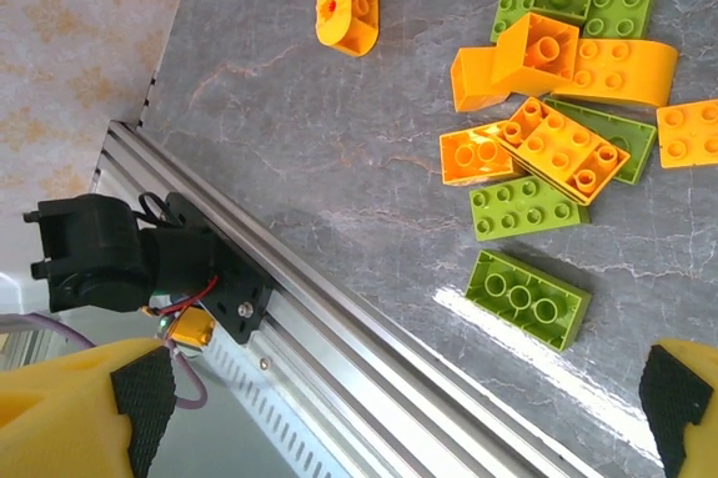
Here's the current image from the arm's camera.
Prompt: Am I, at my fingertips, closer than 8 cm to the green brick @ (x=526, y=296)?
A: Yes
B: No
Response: B

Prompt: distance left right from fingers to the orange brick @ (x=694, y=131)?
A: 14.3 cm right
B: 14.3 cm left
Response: A

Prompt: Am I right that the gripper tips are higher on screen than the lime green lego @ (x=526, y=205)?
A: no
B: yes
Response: A

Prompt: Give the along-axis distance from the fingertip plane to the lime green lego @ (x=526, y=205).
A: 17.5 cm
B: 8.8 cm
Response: A

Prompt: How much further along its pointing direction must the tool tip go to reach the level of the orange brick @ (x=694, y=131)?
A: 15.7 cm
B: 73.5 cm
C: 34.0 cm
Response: A

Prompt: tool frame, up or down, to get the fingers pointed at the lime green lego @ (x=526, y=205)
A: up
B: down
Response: B

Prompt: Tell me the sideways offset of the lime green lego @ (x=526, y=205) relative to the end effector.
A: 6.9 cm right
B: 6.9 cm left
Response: A

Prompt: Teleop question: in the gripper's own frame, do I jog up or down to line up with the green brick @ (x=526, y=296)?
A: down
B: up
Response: A

